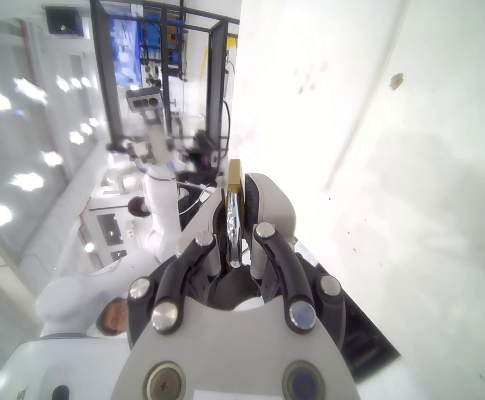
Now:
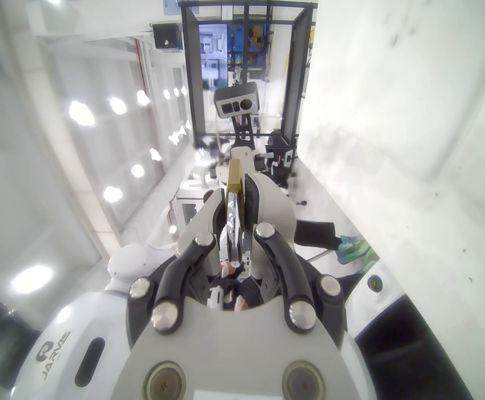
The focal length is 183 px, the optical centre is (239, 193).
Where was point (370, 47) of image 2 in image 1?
[283, 89]
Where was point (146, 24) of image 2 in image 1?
[37, 6]
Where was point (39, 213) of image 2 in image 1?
out of view
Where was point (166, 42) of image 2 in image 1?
[62, 27]
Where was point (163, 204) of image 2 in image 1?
[70, 219]
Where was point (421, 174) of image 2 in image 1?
[320, 185]
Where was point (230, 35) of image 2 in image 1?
[140, 27]
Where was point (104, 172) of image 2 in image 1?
out of view
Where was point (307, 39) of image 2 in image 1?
[224, 47]
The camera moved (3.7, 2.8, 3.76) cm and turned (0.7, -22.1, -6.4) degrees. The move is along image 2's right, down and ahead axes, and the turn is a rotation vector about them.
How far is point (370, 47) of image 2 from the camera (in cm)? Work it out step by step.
In image 1: (283, 89)
Lens distortion: too large to triangulate
Depth by eye ≈ 21.5 cm
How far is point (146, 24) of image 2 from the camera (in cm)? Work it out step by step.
In image 1: (37, 6)
Lens distortion: too large to triangulate
Depth by eye ≈ 281.4 cm
